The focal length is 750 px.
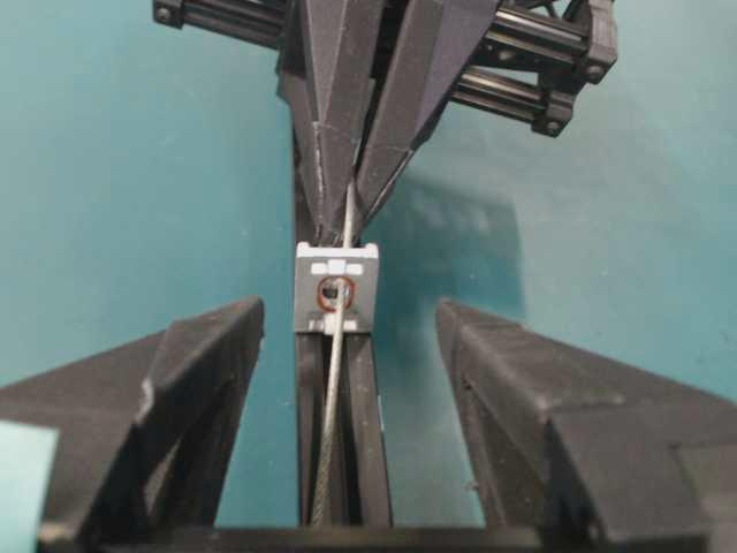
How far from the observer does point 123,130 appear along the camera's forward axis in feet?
1.000

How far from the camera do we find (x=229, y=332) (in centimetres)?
11.8

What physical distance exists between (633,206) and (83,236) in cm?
20.9

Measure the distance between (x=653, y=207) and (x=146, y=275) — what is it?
197 mm

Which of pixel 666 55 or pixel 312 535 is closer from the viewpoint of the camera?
pixel 312 535

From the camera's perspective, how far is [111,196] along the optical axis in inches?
10.86

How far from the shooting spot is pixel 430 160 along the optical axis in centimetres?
30.9

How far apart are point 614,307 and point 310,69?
5.54 inches

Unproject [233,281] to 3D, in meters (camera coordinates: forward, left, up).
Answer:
(0.250, 0.044, 0.002)

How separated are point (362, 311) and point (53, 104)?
200 millimetres

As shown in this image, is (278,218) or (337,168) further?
(278,218)

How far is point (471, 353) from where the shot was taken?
119mm

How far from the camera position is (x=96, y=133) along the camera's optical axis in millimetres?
302

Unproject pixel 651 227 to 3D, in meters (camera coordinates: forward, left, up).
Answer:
(0.290, -0.112, 0.023)

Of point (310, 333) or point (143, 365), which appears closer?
point (143, 365)

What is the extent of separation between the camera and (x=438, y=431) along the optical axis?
0.216 metres

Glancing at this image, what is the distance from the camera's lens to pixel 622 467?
6.8 centimetres
